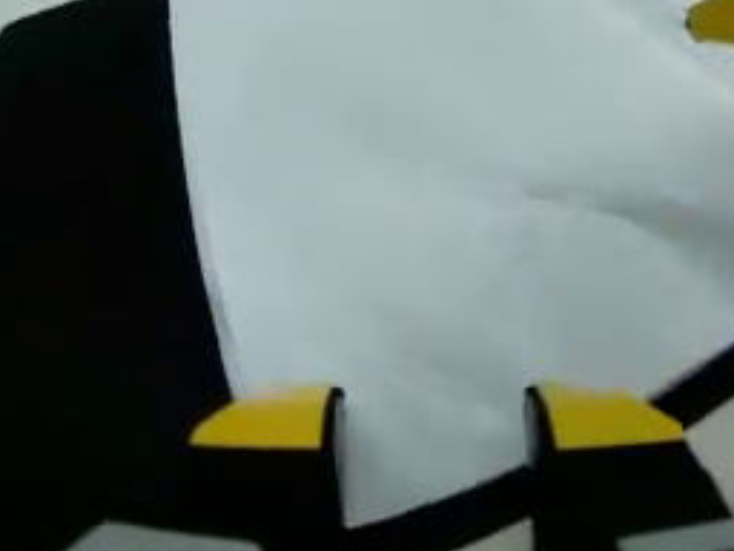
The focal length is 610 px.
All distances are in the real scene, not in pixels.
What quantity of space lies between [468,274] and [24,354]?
13.0 cm

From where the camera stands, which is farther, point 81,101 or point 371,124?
point 81,101

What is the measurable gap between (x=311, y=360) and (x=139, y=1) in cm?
23.9

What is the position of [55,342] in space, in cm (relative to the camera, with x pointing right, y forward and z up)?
(-9.0, 16.1, -2.5)

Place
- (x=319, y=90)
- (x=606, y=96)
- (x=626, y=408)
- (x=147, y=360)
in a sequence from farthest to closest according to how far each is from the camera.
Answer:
(x=319, y=90), (x=606, y=96), (x=147, y=360), (x=626, y=408)

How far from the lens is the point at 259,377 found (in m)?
0.148

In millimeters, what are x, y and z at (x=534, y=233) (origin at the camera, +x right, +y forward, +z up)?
(46, 161, 11)

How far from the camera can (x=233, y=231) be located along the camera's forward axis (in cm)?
17.8

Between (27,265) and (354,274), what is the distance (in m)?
0.110

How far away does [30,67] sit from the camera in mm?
256

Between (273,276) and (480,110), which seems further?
(480,110)

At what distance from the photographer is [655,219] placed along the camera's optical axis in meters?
0.156

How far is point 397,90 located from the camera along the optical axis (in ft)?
0.680

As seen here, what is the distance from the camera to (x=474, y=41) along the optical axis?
0.218 m

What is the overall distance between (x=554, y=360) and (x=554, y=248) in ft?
0.110

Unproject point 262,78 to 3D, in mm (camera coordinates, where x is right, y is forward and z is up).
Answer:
(-42, 224, 75)

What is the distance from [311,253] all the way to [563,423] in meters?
0.090

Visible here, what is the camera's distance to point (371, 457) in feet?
0.437

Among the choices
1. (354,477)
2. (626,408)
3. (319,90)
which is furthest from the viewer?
(319,90)

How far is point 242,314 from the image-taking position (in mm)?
160

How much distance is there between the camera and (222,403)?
0.481 ft

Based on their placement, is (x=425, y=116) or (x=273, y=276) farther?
(x=425, y=116)

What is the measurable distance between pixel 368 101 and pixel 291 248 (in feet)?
0.218
